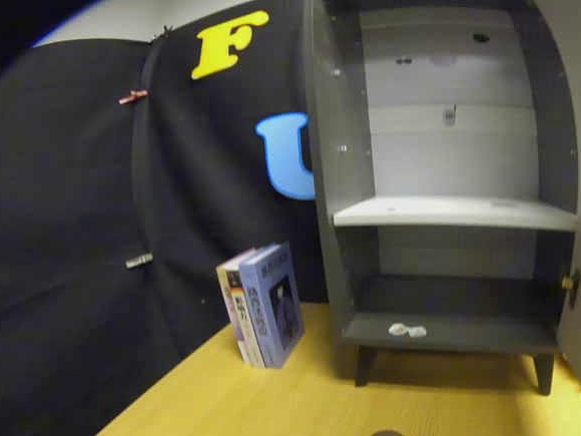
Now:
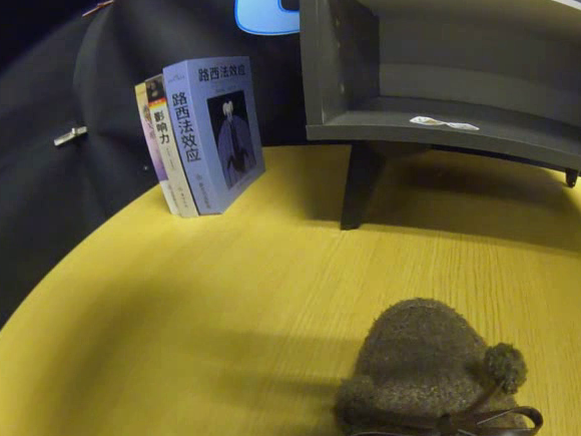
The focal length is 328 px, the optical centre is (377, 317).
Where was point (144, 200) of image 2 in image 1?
[217, 343]
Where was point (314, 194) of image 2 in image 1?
[338, 360]
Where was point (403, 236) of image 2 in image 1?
[391, 390]
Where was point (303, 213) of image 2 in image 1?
[332, 374]
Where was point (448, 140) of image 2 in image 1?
[406, 345]
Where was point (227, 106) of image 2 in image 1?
[280, 291]
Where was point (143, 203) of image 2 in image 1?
[217, 346]
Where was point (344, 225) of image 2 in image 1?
[357, 383]
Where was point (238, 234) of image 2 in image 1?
[294, 385]
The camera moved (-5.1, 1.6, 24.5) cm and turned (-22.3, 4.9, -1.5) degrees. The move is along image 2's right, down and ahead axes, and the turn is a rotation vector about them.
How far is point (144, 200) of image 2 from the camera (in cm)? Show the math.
In image 1: (217, 343)
Lens distortion: too large to triangulate
Depth ≈ 43.6 cm
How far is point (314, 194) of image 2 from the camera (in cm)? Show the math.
In image 1: (338, 360)
Lens distortion: too large to triangulate
Depth ≈ 38.3 cm
